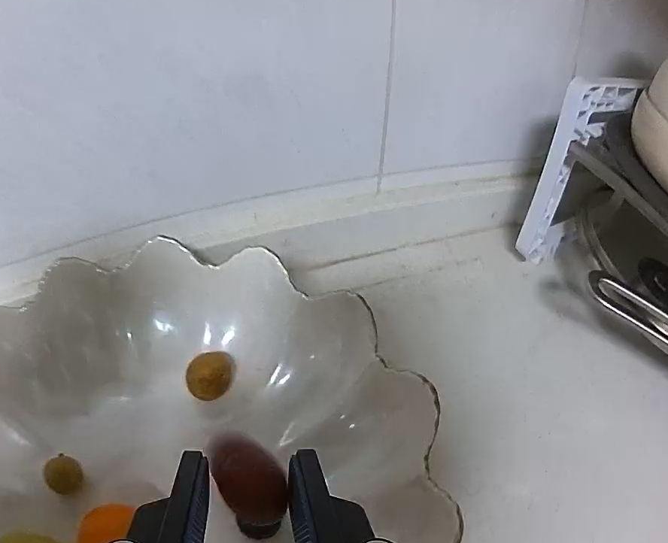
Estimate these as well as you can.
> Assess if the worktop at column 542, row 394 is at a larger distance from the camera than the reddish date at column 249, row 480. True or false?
True
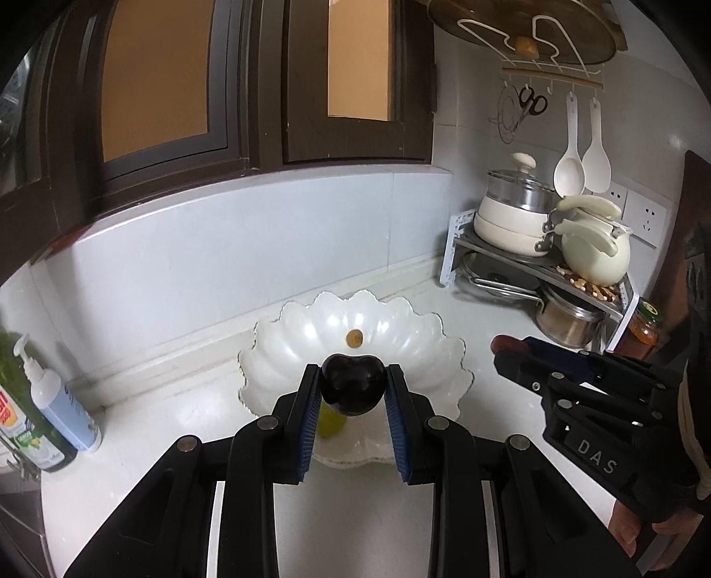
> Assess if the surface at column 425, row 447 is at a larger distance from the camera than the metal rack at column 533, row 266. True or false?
False
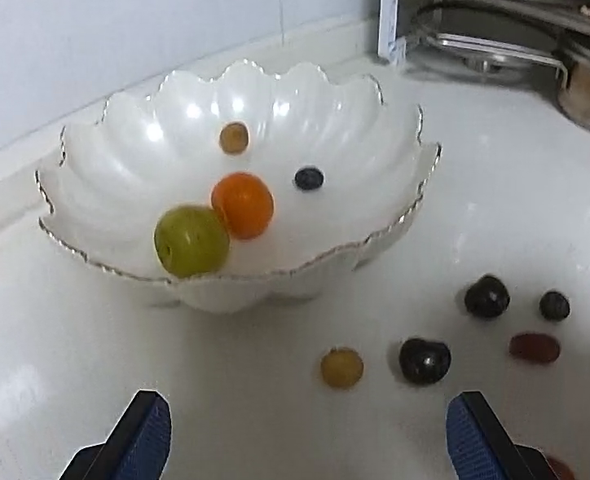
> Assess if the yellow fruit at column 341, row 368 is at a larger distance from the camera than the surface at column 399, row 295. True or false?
False
